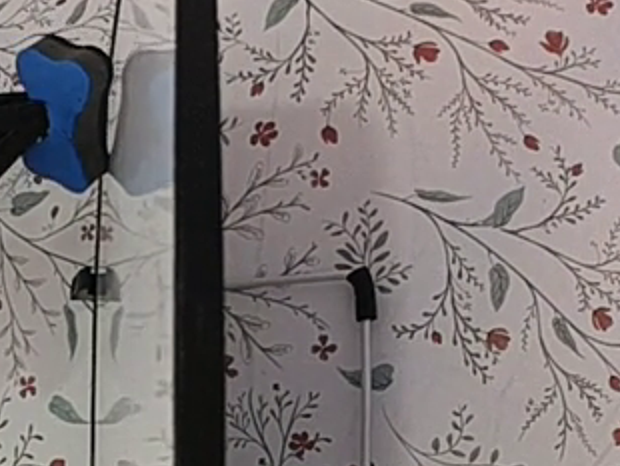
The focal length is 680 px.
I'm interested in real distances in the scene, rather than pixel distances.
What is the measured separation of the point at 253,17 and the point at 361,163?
128 millimetres

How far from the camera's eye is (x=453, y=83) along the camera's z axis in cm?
37.0

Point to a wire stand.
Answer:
[365,431]

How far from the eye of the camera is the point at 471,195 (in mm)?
348

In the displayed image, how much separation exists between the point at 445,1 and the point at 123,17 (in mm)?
218

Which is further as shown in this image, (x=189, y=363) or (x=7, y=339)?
(x=7, y=339)

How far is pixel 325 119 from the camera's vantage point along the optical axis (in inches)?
15.15

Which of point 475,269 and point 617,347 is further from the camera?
point 475,269

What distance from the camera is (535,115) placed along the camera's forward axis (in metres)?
0.352

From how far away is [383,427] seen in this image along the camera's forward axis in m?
0.323

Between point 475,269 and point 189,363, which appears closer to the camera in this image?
point 189,363

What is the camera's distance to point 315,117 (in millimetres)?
387

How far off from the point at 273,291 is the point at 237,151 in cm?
8.8

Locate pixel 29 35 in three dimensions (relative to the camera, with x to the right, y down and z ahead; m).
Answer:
(-0.209, -0.158, 0.480)

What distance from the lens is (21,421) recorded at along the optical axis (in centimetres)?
37.7

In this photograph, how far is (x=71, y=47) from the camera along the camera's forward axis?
10.81 inches

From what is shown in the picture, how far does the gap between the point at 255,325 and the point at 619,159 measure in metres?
0.212

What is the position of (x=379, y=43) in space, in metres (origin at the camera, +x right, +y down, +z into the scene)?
(0.042, -0.111, 0.391)
